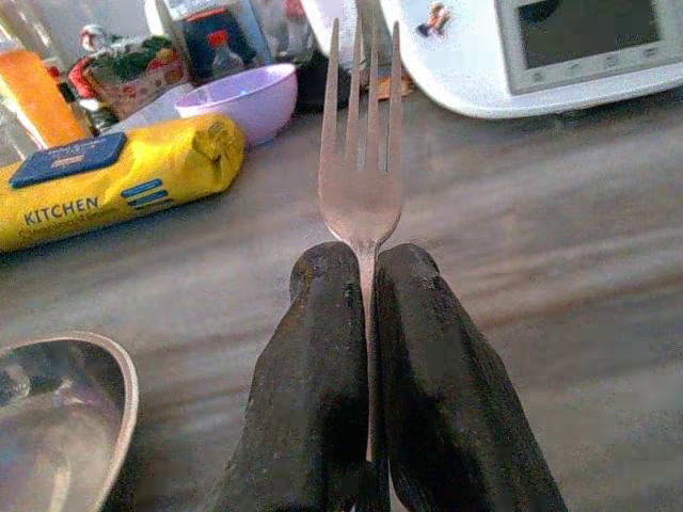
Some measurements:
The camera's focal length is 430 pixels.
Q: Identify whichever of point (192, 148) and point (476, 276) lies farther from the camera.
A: In terms of distance to the camera, between point (192, 148) and point (476, 276) the larger belongs to point (192, 148).
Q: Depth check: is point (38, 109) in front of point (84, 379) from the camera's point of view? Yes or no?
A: no
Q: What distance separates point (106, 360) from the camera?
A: Looking through the camera, point (106, 360) is about 18.6 centimeters away.
